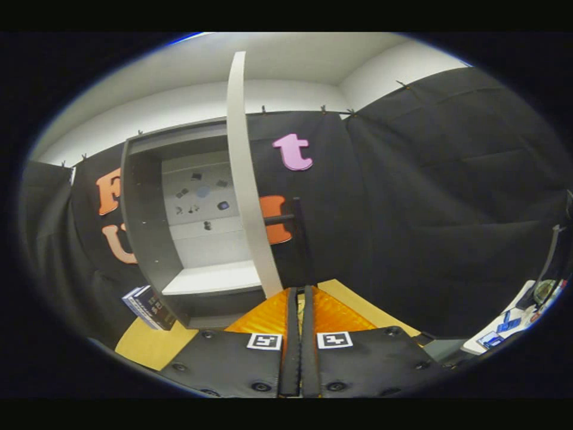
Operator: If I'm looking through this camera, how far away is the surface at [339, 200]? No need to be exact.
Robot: 1184 millimetres.
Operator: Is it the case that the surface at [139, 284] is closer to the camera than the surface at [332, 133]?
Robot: Yes.
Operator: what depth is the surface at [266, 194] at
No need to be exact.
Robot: 1111 millimetres.
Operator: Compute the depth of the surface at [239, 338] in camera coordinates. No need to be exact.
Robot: 73 millimetres.
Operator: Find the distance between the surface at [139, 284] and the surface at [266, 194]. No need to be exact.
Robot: 1049 millimetres.
